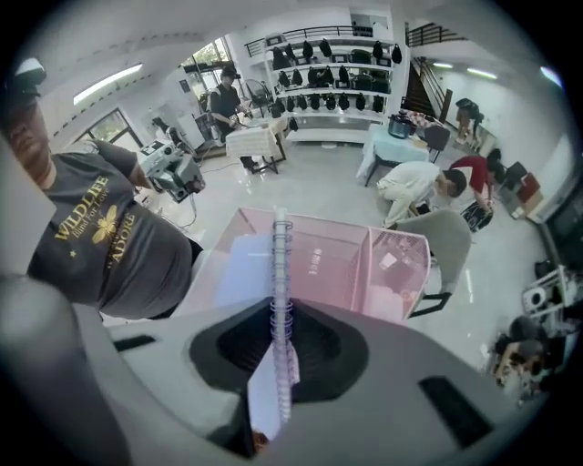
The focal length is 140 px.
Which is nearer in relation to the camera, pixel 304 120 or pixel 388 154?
pixel 388 154

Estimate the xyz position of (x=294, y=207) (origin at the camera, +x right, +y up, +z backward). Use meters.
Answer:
(0.114, 0.313, -1.648)

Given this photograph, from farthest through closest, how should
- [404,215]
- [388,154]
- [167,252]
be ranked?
[388,154] > [404,215] > [167,252]

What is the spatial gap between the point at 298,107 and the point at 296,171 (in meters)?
1.201

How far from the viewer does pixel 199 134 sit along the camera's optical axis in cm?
315.8

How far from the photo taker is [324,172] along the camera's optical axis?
1.887 m

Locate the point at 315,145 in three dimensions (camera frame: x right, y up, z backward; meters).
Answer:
(0.588, 1.696, -2.364)

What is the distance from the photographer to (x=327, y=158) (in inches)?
81.12

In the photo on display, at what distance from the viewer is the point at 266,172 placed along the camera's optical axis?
2148 millimetres

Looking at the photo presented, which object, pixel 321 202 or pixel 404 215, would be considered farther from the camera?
pixel 321 202

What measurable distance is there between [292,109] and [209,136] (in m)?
3.090

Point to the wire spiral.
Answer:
(279, 292)

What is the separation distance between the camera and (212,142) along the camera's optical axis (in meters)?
3.330

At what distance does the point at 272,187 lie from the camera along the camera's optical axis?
1914 mm

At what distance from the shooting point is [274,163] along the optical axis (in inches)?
76.81

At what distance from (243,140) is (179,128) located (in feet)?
9.474

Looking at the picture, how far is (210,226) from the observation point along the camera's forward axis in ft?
5.807

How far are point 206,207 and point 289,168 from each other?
146.5 cm
